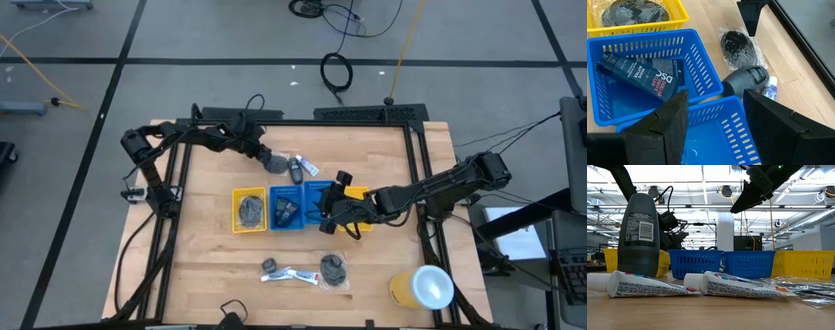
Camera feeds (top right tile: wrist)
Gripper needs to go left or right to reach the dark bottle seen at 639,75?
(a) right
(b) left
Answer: b
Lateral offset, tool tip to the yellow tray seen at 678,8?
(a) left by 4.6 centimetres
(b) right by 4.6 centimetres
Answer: a
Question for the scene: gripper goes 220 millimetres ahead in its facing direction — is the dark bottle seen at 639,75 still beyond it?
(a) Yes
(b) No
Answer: b
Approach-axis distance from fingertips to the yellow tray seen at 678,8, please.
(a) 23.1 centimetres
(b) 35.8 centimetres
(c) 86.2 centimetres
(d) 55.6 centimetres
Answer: a
